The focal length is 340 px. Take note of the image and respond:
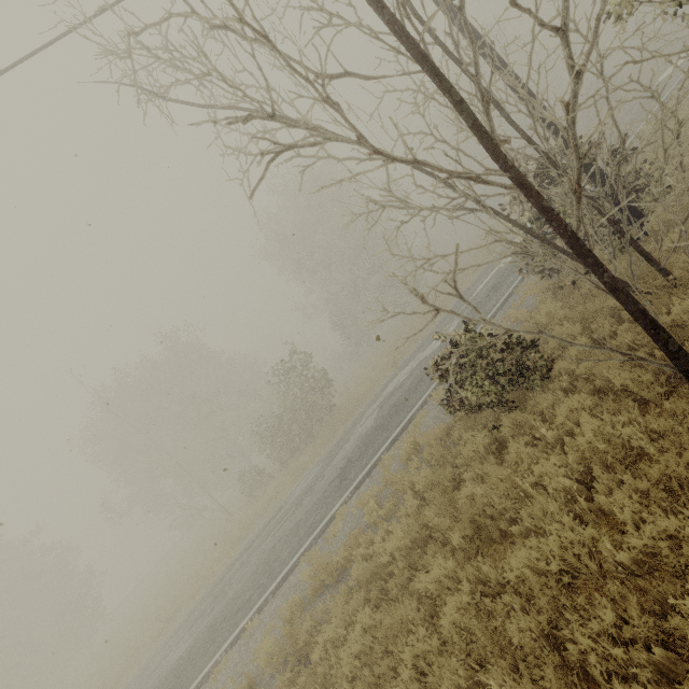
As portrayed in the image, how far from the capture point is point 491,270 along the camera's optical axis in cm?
1831

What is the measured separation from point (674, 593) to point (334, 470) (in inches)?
431

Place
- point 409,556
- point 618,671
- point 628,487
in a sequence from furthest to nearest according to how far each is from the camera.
point 409,556, point 628,487, point 618,671

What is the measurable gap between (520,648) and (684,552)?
192 centimetres

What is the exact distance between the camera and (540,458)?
524 centimetres

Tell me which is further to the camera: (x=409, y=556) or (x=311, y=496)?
(x=311, y=496)

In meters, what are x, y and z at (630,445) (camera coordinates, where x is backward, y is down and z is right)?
(-4.41, 1.29, 3.66)

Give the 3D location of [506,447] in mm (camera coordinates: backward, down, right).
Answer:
(-6668, 1990, 3136)

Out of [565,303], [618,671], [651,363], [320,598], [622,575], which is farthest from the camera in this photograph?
[565,303]

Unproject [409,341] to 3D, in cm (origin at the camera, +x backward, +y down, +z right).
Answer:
(-2266, -18, 428)

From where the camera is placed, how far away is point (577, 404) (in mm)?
5242

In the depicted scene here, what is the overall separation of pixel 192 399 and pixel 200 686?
20.3 m

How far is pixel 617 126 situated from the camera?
4.85 meters

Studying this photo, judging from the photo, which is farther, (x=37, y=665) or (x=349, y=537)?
(x=37, y=665)

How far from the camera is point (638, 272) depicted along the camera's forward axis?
19.6ft

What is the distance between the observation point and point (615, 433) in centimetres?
453

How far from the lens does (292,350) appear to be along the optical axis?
22.1 m

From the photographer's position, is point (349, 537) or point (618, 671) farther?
point (349, 537)

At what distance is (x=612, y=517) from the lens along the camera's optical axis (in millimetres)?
4066

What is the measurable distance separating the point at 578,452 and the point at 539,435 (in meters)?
0.97

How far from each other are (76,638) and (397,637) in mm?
34257

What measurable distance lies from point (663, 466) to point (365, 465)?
830 centimetres

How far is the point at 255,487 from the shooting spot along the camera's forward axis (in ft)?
75.9
